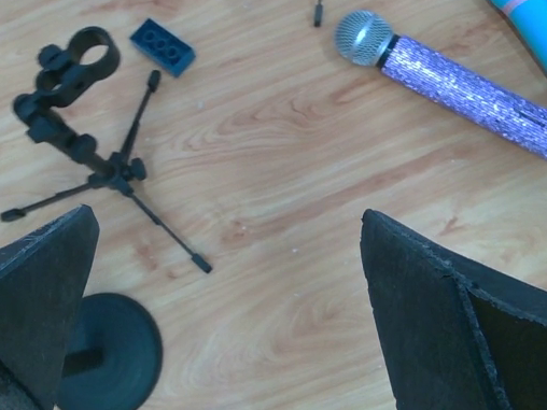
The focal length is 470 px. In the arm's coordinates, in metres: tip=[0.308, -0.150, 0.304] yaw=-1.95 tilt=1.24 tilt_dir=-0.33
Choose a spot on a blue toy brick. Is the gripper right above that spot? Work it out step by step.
Blue toy brick: at (169, 52)
Spot straight below the gripper: (266, 291)
Gap right in the picture: about -0.095 m
Gap up in the picture: about 0.238 m
Picture right, in the arm's axes = (cos(yaw), sin(yaw)) = (cos(-1.95), sin(-1.95)) = (-0.370, -0.929)
Picture up, in the arm's axes = (-sin(yaw), cos(yaw)) = (0.929, -0.370)
Move = gap right * picture right + gap up * picture up = -0.095 * (-0.370, -0.929) + 0.238 * (0.929, -0.370) = (0.256, 0.000) m
Target = tip + move = (0.308, -0.150) + (0.256, 0.000) = (0.564, -0.150) m
Distance to move = sqrt(0.256^2 + 0.000^2) = 0.256 m
Lined up (within 0.02 m)? 0.256 >= 0.02, so no
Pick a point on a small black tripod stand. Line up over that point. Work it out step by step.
Small black tripod stand: at (68, 76)
Spot straight below the gripper: (266, 291)
Gap right in the picture: about -0.110 m
Gap up in the picture: about 0.110 m
Picture right, in the arm's axes = (cos(yaw), sin(yaw)) = (cos(-1.95), sin(-1.95)) = (-0.370, -0.929)
Picture up, in the arm's axes = (-sin(yaw), cos(yaw)) = (0.929, -0.370)
Move = gap right * picture right + gap up * picture up = -0.110 * (-0.370, -0.929) + 0.110 * (0.929, -0.370) = (0.143, 0.061) m
Target = tip + move = (0.308, -0.150) + (0.143, 0.061) = (0.451, -0.089) m
Distance to move = sqrt(0.143^2 + 0.061^2) = 0.155 m
Lined up before the move (within 0.02 m)? 0.155 >= 0.02, so no
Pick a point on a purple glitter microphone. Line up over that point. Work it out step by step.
Purple glitter microphone: at (543, 132)
Spot straight below the gripper: (266, 291)
Gap right in the picture: about 0.247 m
Gap up in the picture: about 0.132 m
Picture right, in the arm's axes = (cos(yaw), sin(yaw)) = (cos(-1.95), sin(-1.95)) = (-0.370, -0.929)
Picture up, in the arm's axes = (-sin(yaw), cos(yaw)) = (0.929, -0.370)
Move = gap right * picture right + gap up * picture up = 0.247 * (-0.370, -0.929) + 0.132 * (0.929, -0.370) = (0.031, -0.278) m
Target = tip + move = (0.308, -0.150) + (0.031, -0.278) = (0.339, -0.428) m
Distance to move = sqrt(0.031^2 + (-0.278)^2) = 0.280 m
Lined up before the move (within 0.02 m)? 0.280 >= 0.02, so no
